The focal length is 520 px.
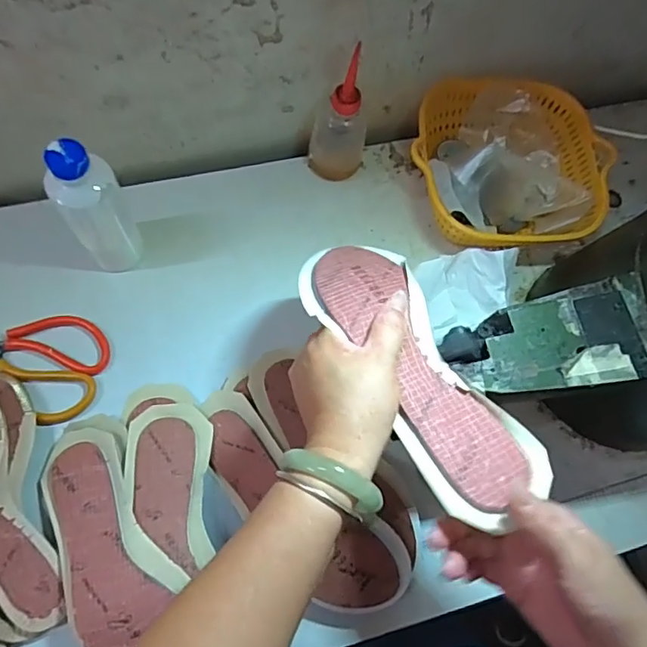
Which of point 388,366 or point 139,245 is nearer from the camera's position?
point 388,366

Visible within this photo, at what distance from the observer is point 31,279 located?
55.8cm

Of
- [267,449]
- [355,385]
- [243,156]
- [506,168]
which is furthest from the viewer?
[243,156]

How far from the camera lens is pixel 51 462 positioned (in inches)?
19.25

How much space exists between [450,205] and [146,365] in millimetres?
355

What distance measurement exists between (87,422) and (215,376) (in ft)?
0.42

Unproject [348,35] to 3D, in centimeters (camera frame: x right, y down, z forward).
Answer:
(2.5, -28.4, 50.9)

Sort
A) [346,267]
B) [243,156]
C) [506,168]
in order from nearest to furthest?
[346,267]
[506,168]
[243,156]

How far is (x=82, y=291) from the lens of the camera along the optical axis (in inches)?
21.84

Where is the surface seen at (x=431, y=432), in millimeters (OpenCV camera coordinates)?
(72, 73, 344)

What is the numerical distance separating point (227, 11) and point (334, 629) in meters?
0.56

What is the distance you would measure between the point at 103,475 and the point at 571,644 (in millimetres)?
392

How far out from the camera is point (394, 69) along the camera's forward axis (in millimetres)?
555

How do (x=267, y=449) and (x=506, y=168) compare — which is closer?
(x=267, y=449)

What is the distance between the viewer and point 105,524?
1.493 feet

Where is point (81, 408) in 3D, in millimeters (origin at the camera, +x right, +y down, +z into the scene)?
(-239, 84, 509)

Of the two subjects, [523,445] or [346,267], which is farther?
[346,267]

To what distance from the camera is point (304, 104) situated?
0.58 metres

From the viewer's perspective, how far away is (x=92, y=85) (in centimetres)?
47.9

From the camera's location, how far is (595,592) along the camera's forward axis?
293 mm

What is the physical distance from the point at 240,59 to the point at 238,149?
0.12 m

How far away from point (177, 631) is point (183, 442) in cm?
24.5

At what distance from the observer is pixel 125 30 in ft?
1.41
